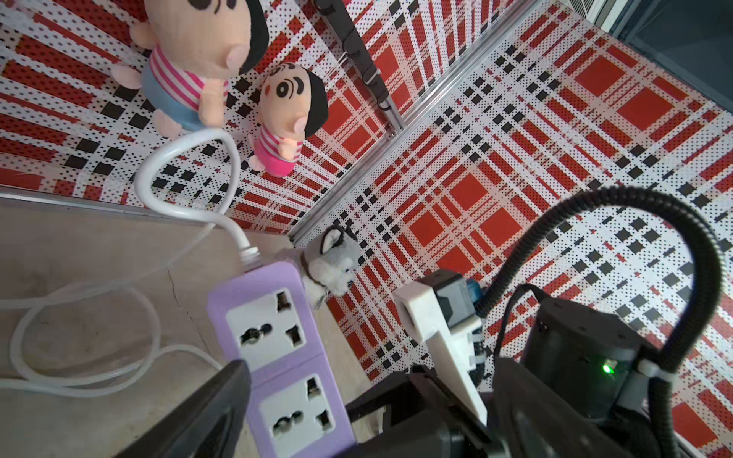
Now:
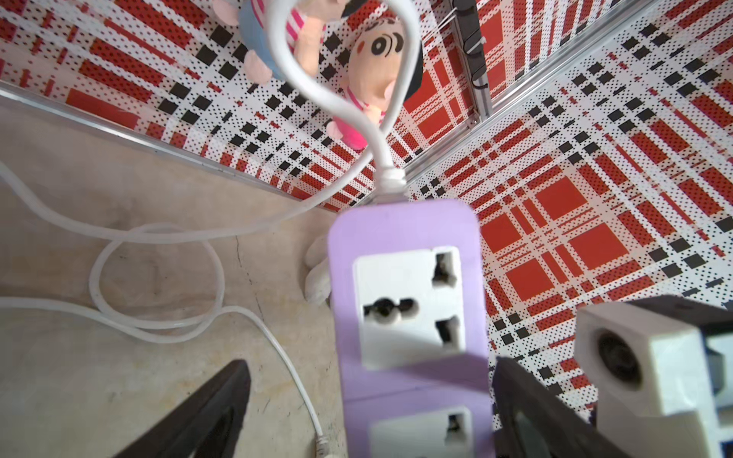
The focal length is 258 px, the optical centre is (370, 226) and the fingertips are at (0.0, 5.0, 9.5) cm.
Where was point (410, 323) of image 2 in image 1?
[269, 337]
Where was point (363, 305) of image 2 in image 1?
[239, 336]
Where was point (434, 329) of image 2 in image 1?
[286, 336]
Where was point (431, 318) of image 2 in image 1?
[282, 330]
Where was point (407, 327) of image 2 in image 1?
[268, 340]
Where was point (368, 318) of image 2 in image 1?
[244, 342]
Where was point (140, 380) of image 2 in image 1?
[81, 434]
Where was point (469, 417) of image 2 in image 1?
[318, 378]
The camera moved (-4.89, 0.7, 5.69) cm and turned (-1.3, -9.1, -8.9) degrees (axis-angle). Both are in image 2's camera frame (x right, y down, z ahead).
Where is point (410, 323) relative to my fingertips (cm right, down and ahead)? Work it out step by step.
Match in image 1: (269, 337)
Lens distortion: small
Corrected for the turn = (269, 337) rotated by (1.3, 9.1, 8.9) degrees = (300, 312)
Parallax in x = 300 − 410 = -110 px
Pixels from centre = 300 − 370 = -70 px
Depth = (focal length × move right − pixels from centre × move ahead) ÷ parallax = (258 × (-4.89) − (-70) × 5.69) ÷ (-110) = (-1261.62 − (-398.3)) ÷ (-110) = -863.32 ÷ (-110) = 7.8 cm
Right of the camera = (x − centre x) × depth ÷ focal length = (410 − 370) × 7.8 ÷ 258 = 1.2 cm
Down from the camera = (y − centre y) × depth ÷ focal length = (323 − 226) × 7.8 ÷ 258 = 2.9 cm
Offset = (right, down, depth) − fingertips = (1.2, 2.9, 7.8) − (0.0, 5.0, 9.5) = (1.2, -2.1, -1.7) cm
Is that point where the fingertips would close? no
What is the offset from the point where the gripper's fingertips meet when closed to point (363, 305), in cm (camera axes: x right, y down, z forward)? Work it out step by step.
Match in image 1: (239, 336)
Lens distortion: small
Corrected for the turn = (239, 336) rotated by (1.3, 9.1, 8.9) degrees = (274, 305)
Parallax in x = 274 − 363 = -89 px
Pixels from centre = 274 − 370 = -96 px
Depth = (focal length × move right − pixels from centre × move ahead) ÷ parallax = (258 × (-4.89) − (-96) × 5.69) ÷ (-89) = (-1261.62 − (-546.24)) ÷ (-89) = -715.38 ÷ (-89) = 8.0 cm
Right of the camera ≈ -0.2 cm
Down from the camera ≈ 2.3 cm
Offset = (right, down, depth) − fingertips = (-0.2, 2.3, 8.0) − (0.0, 5.0, 9.5) = (-0.2, -2.7, -1.5) cm
Is that point where the fingertips would close? no
